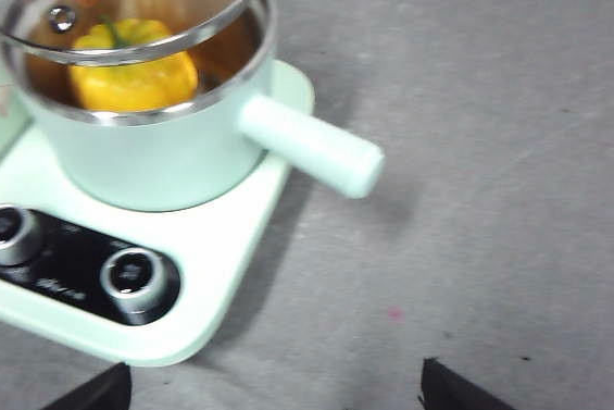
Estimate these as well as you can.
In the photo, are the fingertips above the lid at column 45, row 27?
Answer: nope
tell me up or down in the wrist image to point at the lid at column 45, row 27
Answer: up
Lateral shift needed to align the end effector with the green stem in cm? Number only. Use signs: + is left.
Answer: +12
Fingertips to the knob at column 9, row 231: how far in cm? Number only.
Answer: 23
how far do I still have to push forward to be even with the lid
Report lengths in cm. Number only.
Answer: 24
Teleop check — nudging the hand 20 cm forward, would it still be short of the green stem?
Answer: yep
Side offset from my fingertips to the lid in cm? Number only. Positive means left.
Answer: +14
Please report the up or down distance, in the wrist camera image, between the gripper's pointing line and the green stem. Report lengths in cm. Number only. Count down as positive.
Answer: -10
